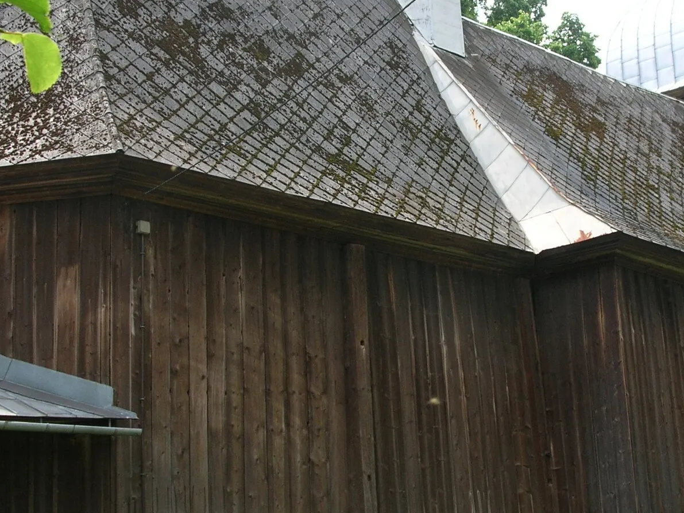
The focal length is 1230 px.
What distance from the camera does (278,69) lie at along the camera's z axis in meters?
12.7

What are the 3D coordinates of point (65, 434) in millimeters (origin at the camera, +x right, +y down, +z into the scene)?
(-2008, 1294, 9151)

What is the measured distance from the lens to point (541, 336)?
44.0 feet

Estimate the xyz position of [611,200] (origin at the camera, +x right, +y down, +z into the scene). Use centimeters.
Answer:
(317, -66, 1431)

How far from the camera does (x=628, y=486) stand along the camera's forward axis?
1243 centimetres

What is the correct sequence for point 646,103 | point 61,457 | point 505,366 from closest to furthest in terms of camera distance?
point 61,457 → point 505,366 → point 646,103

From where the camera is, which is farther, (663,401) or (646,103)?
(646,103)

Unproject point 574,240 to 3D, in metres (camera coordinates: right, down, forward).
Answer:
(2.47, -0.17, 13.02)

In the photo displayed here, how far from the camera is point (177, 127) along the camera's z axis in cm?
1070

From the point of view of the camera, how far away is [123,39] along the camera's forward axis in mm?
11280

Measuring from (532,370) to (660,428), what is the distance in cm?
150

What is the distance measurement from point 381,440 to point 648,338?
11.8 ft

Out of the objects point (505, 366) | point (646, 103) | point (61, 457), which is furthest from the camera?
point (646, 103)

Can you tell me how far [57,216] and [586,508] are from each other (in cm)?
620

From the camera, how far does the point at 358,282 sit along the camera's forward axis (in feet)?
37.6

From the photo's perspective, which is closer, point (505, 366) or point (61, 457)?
point (61, 457)

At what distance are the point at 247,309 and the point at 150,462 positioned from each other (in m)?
1.66

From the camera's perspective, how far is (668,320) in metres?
13.7

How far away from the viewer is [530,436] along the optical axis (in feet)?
42.4

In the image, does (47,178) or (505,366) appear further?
(505,366)

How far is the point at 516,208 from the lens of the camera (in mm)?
13708

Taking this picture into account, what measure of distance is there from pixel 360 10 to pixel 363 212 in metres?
4.46

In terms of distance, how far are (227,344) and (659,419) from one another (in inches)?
204
